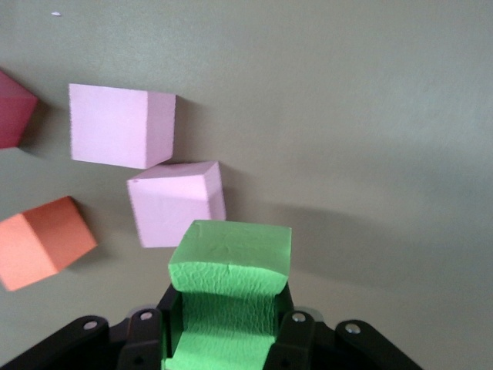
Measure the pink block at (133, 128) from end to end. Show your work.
True span: about 8.2 cm
Endpoints: (72, 122), (174, 132)
Apparent span = sqrt((174 - 72)^2 + (132 - 122)^2) = 102 px
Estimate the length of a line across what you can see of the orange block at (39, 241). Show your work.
True span: about 6.1 cm
Endpoints: (27, 211), (53, 273)
Apparent span = sqrt((53 - 27)^2 + (273 - 211)^2) = 67 px
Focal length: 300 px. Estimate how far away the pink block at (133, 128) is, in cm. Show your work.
Depth = focal length * true span / apparent span = 300 * 8.2 / 102 = 24.1 cm
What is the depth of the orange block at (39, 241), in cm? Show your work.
Depth = focal length * true span / apparent span = 300 * 6.1 / 67 = 27.3 cm
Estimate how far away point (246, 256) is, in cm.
14.4
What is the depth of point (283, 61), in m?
0.257
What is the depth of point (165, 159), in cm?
27.4
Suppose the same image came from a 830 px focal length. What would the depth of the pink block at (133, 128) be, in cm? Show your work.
Depth = focal length * true span / apparent span = 830 * 8.2 / 102 = 66.7 cm
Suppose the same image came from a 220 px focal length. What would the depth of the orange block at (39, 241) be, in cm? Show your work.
Depth = focal length * true span / apparent span = 220 * 6.1 / 67 = 20.0 cm
